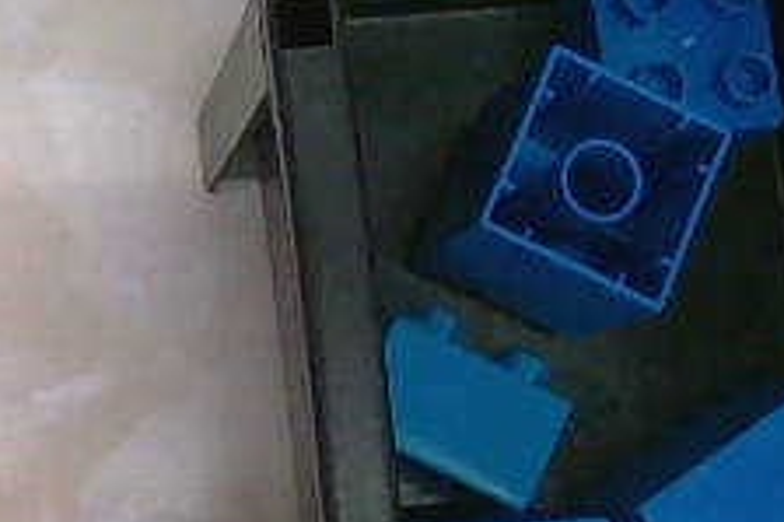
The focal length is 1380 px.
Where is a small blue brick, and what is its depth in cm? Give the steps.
Location: (481, 418)
Edges: (434, 466), (487, 360)
Apparent size = √((487 - 434)² + (466 - 360)²) = 119 px
Real size ≈ 1.9 cm
Depth = focal length × real size / apparent size = 1380 × 1.9 / 119 = 22.0 cm
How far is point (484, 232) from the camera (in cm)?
21.5
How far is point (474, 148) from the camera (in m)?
0.241
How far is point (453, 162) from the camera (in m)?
0.252
